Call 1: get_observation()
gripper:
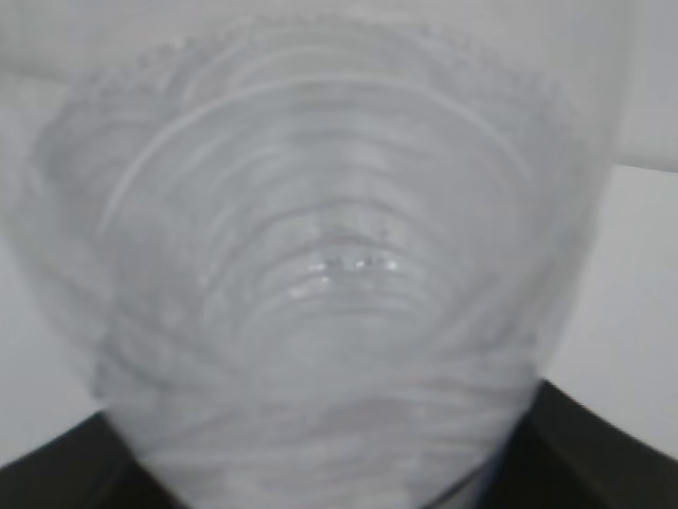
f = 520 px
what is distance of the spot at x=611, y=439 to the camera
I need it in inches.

2.9

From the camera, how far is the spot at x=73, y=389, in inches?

10.8

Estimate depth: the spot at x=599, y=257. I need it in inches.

13.8

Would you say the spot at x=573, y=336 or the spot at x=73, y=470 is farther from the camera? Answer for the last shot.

spot at x=573, y=336

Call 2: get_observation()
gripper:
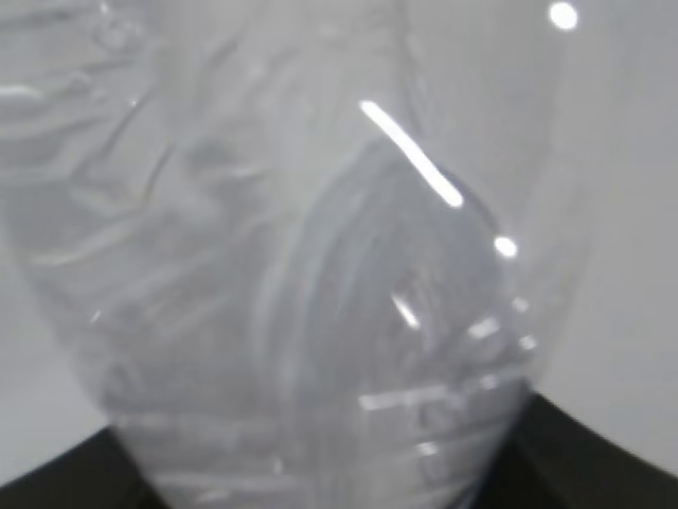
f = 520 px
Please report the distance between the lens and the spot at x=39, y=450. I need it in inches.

11.6

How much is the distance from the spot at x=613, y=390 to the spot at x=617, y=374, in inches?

0.3

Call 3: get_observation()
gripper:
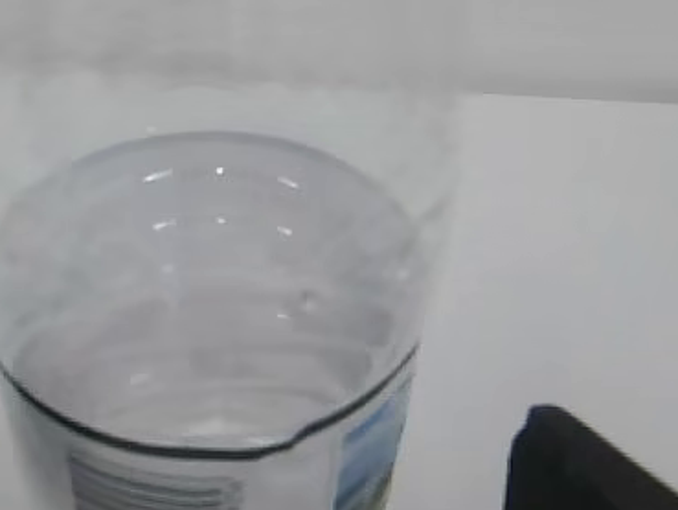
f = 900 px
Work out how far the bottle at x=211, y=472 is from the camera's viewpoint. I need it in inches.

4.2

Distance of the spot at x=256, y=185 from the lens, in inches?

13.6

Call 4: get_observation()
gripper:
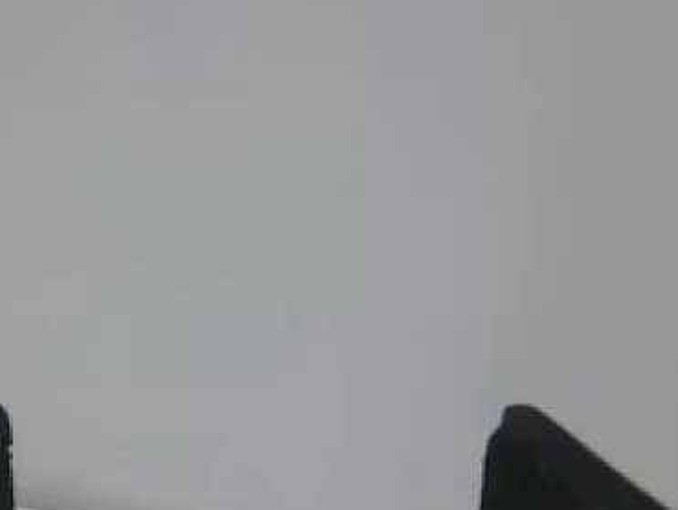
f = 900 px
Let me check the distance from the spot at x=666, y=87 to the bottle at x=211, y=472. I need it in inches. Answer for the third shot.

14.5

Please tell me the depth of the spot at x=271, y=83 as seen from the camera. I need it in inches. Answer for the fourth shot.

20.3

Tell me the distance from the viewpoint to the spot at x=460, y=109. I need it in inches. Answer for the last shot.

20.0

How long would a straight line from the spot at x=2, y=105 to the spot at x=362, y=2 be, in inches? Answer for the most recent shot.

9.0

